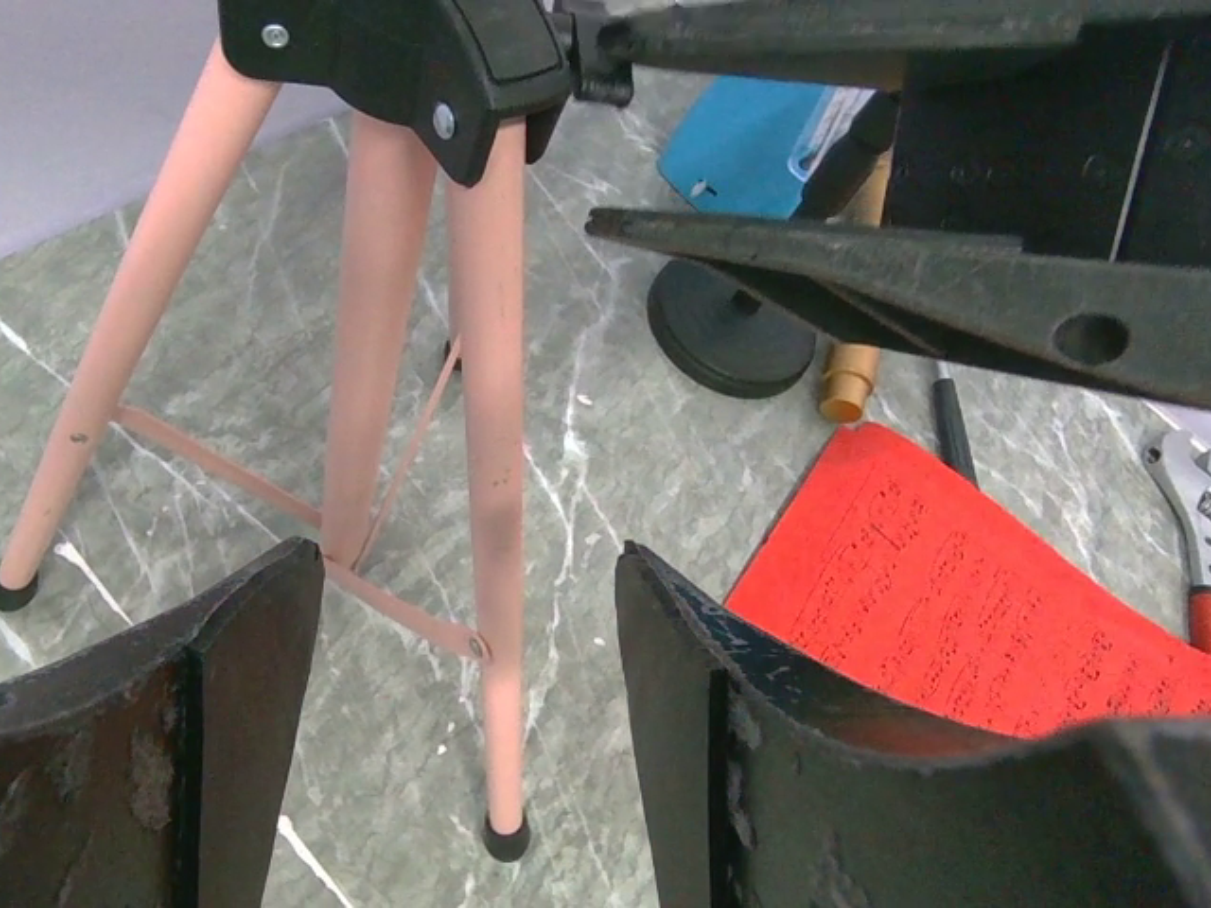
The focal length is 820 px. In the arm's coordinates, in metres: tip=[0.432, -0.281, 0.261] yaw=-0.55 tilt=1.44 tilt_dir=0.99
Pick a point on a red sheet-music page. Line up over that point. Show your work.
Red sheet-music page: pixel (899, 577)
Where the gripper would land: (371, 784)
Offset right in the image ≈ 0.283 m
Offset up in the image ≈ 0.121 m
Image right, in the arm's axes = (cos(yaw), sin(yaw)) = (cos(-0.55), sin(-0.55)) = (0.853, -0.523)
Image up, in the arm's axes = (-sin(yaw), cos(yaw)) = (0.523, 0.853)
Move = offset right × image right + offset up × image up = 0.283 × (0.853, -0.523) + 0.121 × (0.523, 0.853) = (0.305, -0.045) m
Target = tip + move = (0.432, -0.281) + (0.305, -0.045) = (0.737, -0.326) m
Length of the move = √(0.305² + (-0.045)²) = 0.308 m
Lined up to begin with (within 0.02 m)? 0.308 ≥ 0.02, so no
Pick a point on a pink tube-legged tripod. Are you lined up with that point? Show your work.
Pink tube-legged tripod: pixel (392, 165)
Where the gripper would land: (371, 784)
Offset right in the image ≈ -0.021 m, after correcting for the viewing angle (in raw pixels, the point is right of the landing spot)
Offset up in the image ≈ 0.081 m
Image right, in the arm's axes = (cos(yaw), sin(yaw)) = (cos(-0.55), sin(-0.55)) = (0.853, -0.523)
Image up, in the arm's axes = (-sin(yaw), cos(yaw)) = (0.523, 0.853)
Move = offset right × image right + offset up × image up = -0.021 × (0.853, -0.523) + 0.081 × (0.523, 0.853) = (0.024, 0.080) m
Target = tip + move = (0.432, -0.281) + (0.024, 0.080) = (0.456, -0.201) m
Length of the move = √(0.024² + 0.080²) = 0.084 m
Lined up (within 0.02 m)? 0.084 ≥ 0.02, so no
